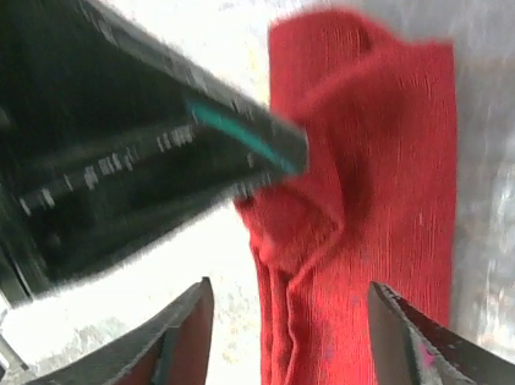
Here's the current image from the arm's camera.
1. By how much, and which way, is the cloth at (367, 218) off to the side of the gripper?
Right 29 mm
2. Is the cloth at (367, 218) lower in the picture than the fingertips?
No
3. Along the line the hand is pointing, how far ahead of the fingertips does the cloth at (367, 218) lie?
38 mm
